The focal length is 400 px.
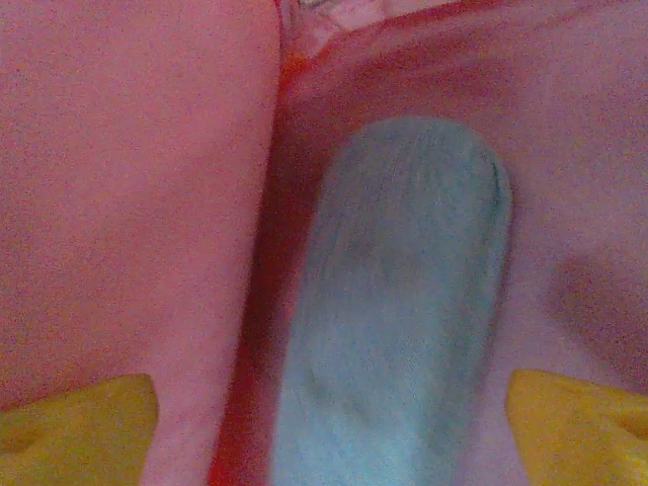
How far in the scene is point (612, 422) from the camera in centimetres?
6.8

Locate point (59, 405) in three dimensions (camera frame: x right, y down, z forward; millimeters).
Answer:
(-51, 31, 75)

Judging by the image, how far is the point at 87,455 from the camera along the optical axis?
69 millimetres

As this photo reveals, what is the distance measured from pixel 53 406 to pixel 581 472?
0.097 meters

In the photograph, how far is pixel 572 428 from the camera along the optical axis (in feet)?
0.232

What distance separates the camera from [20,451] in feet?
0.207

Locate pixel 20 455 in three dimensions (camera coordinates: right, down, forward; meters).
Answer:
(-0.047, 0.033, 0.061)

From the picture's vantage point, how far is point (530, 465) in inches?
3.35

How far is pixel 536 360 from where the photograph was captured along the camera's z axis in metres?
0.137

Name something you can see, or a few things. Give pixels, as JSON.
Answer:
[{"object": "small grey-blue fabric pouch", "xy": [400, 294]}]

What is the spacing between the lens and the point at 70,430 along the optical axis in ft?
0.218

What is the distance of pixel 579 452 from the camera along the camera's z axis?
0.069 m
